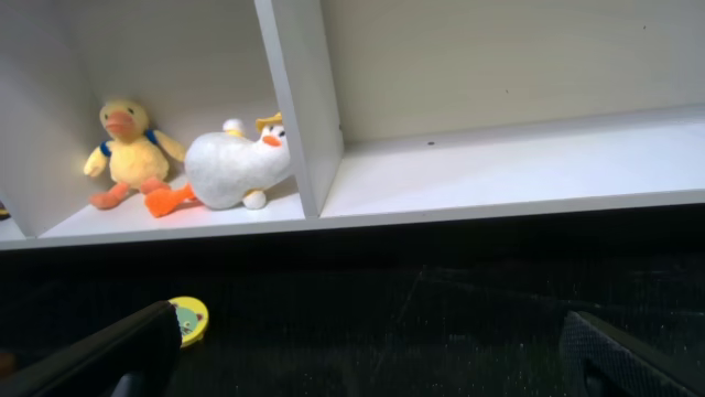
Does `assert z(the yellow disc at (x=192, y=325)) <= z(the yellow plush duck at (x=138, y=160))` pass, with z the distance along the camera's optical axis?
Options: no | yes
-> yes
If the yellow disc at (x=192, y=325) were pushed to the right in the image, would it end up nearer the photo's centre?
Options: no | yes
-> yes
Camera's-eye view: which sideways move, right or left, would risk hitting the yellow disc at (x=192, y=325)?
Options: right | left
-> left
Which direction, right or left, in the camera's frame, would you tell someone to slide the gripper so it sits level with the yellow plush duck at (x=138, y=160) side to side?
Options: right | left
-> left
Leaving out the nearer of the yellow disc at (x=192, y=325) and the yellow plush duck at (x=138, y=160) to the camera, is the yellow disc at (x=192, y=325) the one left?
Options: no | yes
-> no
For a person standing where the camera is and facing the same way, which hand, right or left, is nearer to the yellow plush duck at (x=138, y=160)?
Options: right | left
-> left
